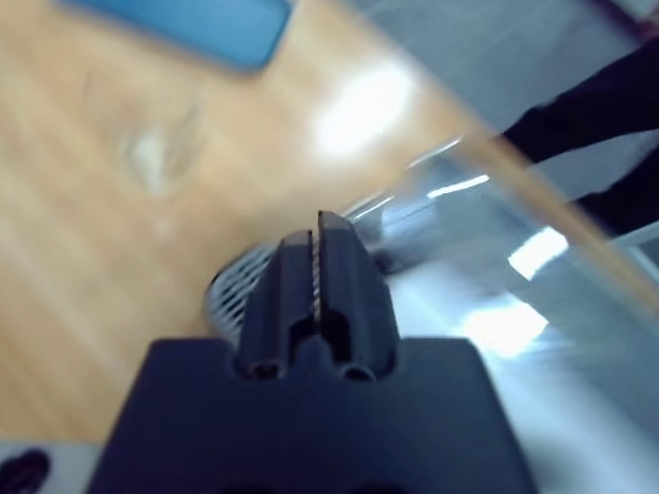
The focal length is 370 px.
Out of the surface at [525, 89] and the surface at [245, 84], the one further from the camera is the surface at [525, 89].
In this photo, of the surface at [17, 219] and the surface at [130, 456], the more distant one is the surface at [17, 219].
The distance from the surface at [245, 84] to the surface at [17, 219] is 226 mm.
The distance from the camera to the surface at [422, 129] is 418 mm.
